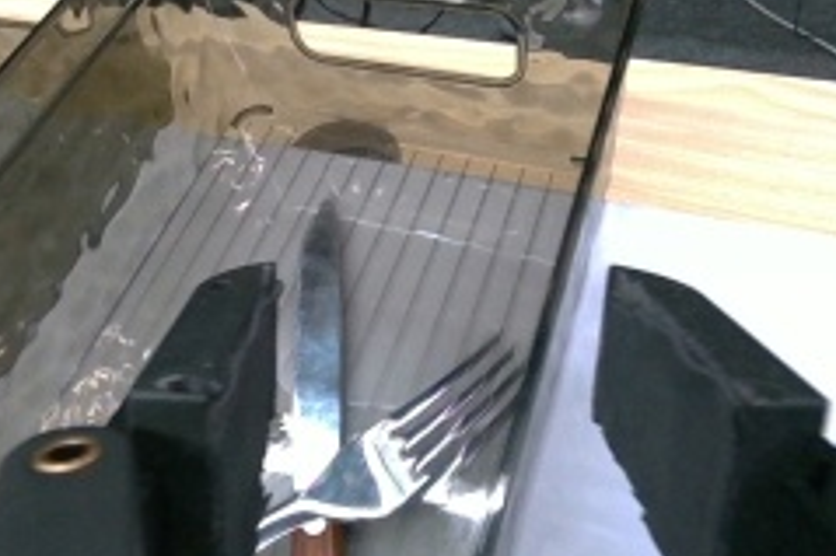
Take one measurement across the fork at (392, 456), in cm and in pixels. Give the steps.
True span: about 2.2 cm
Opposite edges: (372, 429), (417, 491)
Span in the image = sqrt((417 - 372)^2 + (491 - 429)^2) = 77 px
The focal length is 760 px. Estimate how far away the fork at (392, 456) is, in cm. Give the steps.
Depth = focal length * true span / span in the image = 760 * 2.2 / 77 = 21.7 cm
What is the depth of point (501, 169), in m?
0.273
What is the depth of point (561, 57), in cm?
23.8
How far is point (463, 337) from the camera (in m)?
0.239
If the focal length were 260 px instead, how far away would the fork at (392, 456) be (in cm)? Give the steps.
Depth = focal length * true span / span in the image = 260 * 2.2 / 77 = 7.4 cm
